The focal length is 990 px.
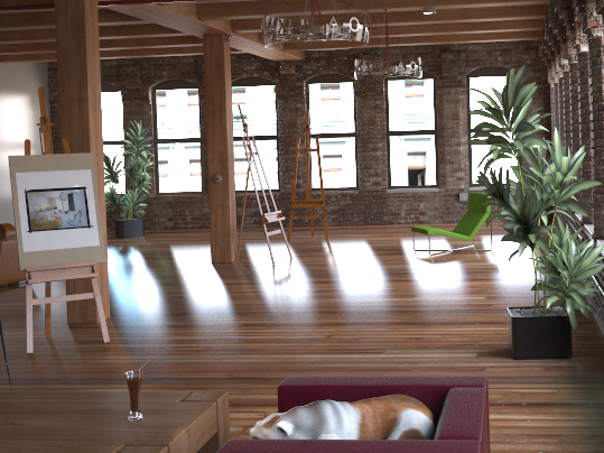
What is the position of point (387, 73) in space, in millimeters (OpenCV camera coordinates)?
(968, -1741, 11183)

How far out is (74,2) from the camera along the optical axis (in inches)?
359

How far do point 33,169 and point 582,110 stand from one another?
5194mm

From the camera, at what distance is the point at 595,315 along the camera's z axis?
8448mm

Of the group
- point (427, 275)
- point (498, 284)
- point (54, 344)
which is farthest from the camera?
point (427, 275)

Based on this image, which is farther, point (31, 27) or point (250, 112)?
point (250, 112)

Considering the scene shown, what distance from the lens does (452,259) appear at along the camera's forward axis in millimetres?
12907

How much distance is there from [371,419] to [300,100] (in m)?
14.7

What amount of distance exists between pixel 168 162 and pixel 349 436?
1561 centimetres

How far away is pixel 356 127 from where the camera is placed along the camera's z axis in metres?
18.1

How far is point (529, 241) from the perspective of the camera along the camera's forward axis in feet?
22.8

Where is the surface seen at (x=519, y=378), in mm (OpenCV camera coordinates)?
(1428, 997, 6498)

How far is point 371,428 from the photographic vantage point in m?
3.73

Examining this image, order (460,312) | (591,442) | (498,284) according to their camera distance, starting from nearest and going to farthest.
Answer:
(591,442), (460,312), (498,284)

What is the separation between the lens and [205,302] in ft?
33.8

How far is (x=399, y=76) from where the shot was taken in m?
11.9

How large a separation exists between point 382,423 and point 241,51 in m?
13.2

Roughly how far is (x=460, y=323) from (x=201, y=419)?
4.87 meters

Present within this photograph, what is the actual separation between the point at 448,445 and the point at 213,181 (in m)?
10.5

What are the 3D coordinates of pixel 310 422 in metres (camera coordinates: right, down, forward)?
(0.04, 0.71, 3.68)

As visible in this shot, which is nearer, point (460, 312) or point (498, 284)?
point (460, 312)

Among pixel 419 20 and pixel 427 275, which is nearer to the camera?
pixel 427 275

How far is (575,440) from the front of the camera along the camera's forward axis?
203 inches
